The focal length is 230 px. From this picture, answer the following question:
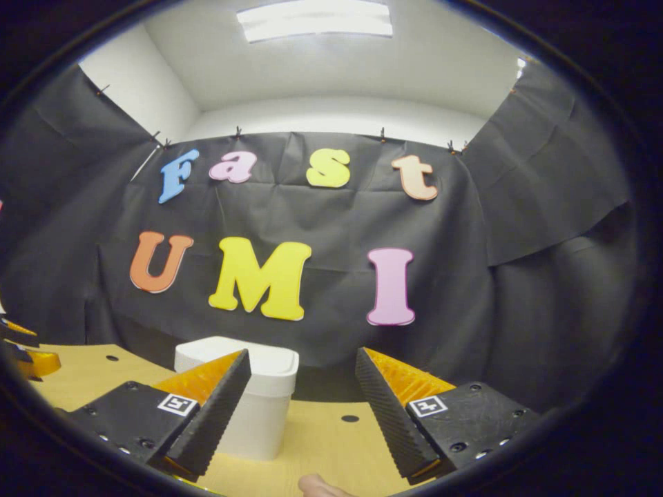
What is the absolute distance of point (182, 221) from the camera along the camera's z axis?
2.542ft

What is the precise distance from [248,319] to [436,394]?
707 mm

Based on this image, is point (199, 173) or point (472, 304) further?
point (199, 173)

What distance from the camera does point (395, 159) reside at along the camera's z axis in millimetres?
945

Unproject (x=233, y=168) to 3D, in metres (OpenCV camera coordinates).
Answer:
(-0.446, -0.436, 0.901)

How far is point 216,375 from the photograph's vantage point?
9.6 centimetres

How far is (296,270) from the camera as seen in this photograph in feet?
2.412

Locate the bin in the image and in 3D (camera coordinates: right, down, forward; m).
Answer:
(249,407), at (-0.108, 0.257, 0.219)

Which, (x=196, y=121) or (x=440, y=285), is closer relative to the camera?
(x=440, y=285)

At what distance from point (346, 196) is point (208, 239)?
58.1 centimetres

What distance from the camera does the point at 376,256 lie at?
0.748 meters

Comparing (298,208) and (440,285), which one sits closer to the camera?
(440,285)

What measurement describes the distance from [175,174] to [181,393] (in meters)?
1.188

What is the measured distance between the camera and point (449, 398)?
0.064 m

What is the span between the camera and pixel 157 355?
21.76 inches

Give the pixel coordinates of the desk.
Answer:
(318, 442)

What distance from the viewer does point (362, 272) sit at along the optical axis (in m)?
0.735

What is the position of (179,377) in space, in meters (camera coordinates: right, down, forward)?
(-0.082, 0.081, 0.079)

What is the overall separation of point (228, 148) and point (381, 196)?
0.831 metres
